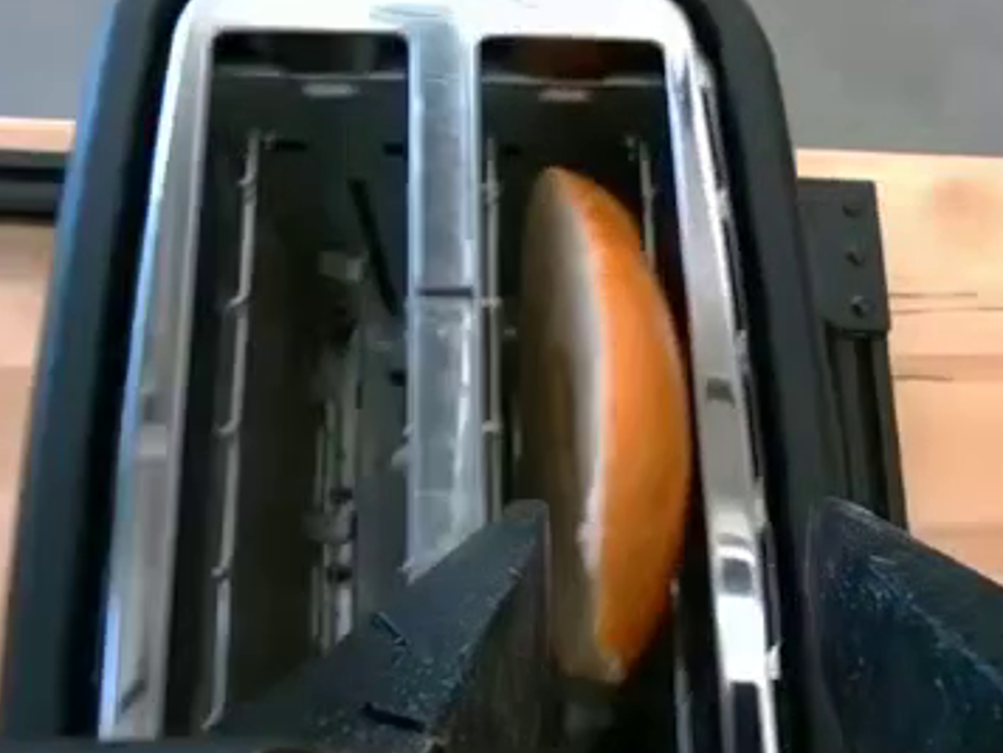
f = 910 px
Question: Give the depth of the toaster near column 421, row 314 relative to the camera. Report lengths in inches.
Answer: 6.6 in.

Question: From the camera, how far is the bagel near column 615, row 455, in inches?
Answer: 6.2 in.

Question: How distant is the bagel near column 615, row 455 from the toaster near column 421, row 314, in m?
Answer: 0.046 m.

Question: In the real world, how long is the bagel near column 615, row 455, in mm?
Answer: 99 mm.

